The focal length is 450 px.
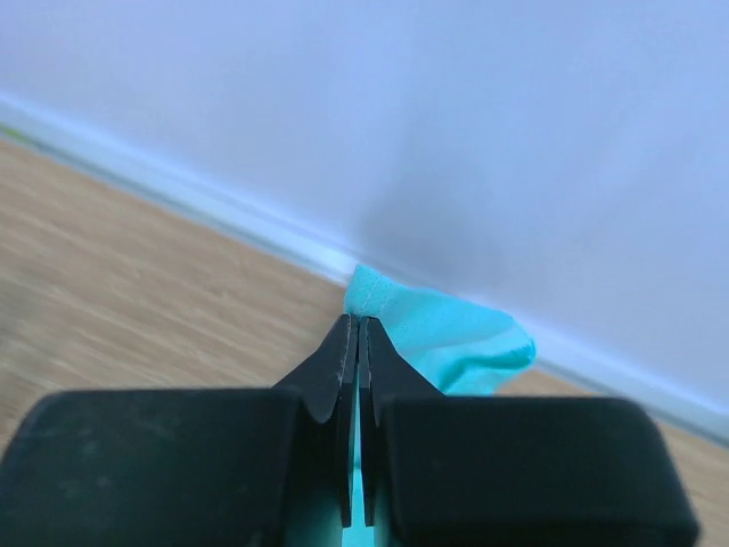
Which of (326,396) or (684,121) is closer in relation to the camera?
(326,396)

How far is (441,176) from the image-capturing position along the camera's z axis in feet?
0.940

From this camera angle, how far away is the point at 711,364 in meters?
0.369

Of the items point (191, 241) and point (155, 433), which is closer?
point (155, 433)

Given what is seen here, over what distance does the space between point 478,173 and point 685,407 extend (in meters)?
0.346

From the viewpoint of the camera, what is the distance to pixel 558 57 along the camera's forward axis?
18.9 centimetres

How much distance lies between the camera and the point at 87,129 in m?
0.414

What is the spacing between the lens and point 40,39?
0.319 metres

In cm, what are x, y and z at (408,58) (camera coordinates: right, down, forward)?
(2.1, -10.5, 21.7)

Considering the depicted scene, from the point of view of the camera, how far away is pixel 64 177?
0.401 meters

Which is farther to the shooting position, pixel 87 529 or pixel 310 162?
pixel 310 162

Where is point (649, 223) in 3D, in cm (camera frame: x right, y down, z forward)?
(16.3, -2.8, 25.4)

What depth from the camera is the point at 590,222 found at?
0.892ft

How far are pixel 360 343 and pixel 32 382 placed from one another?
349 millimetres

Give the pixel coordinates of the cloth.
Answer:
(427,331)

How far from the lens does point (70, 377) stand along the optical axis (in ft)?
1.138

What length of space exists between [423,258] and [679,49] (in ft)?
0.803

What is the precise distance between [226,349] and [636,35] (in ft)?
1.113
